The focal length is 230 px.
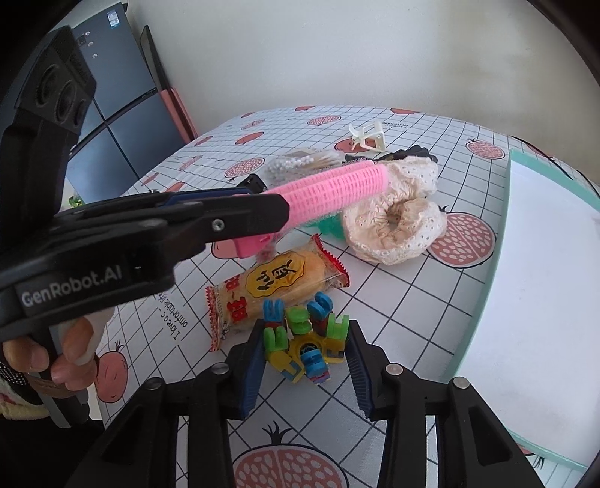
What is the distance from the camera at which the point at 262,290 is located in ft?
0.460

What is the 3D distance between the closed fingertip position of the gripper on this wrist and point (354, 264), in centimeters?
6.3

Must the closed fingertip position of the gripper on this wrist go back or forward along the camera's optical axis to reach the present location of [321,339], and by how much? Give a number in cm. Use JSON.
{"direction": "back", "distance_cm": 2.9}

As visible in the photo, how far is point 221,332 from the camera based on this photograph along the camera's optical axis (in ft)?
0.441

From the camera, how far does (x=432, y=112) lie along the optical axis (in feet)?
1.267

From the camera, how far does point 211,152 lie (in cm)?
47.6

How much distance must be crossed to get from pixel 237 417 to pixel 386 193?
6.33 inches

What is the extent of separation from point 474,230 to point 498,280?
5.2cm

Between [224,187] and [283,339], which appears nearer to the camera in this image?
[283,339]

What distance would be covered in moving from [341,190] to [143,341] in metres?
0.213

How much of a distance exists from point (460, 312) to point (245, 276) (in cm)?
14.4

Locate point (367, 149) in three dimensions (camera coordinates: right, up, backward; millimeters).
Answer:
(86, 157, -278)

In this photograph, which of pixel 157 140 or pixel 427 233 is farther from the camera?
pixel 157 140

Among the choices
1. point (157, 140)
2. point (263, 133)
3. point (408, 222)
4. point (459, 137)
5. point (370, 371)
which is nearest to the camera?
point (370, 371)

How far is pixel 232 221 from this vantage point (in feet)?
0.281

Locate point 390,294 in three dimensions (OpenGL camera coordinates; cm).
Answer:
(5.6, -2.0, -14.3)

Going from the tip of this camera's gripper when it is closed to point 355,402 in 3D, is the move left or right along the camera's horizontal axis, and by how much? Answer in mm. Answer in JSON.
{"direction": "right", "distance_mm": 27}

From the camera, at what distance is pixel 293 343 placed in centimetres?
10.2

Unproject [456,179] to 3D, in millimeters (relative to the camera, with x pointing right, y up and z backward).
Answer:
(165, 92, -198)

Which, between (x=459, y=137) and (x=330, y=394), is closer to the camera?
(x=330, y=394)

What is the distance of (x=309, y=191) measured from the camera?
0.392ft

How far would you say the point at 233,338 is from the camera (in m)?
0.152

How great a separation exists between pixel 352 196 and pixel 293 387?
116 mm

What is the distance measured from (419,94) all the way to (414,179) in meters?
0.446

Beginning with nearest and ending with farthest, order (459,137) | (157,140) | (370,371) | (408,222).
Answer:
(370,371) < (408,222) < (459,137) < (157,140)

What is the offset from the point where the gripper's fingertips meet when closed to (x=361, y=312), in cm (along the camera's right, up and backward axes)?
(3.5, 0.7, -1.2)

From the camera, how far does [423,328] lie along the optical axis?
12.2 cm
